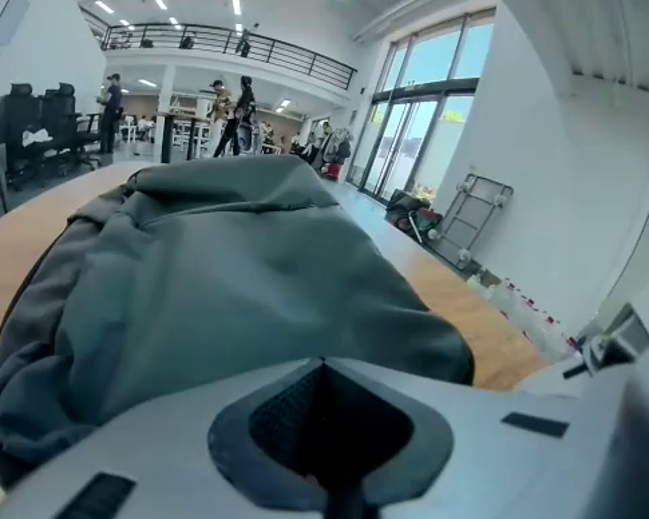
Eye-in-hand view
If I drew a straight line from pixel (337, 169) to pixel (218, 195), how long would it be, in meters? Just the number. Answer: 5.953
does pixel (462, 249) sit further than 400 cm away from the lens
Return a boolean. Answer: false
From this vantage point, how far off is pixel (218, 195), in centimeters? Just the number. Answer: 17.3
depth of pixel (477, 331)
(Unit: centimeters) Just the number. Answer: 28.3
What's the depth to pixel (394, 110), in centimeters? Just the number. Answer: 402.7
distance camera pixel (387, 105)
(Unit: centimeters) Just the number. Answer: 405.6
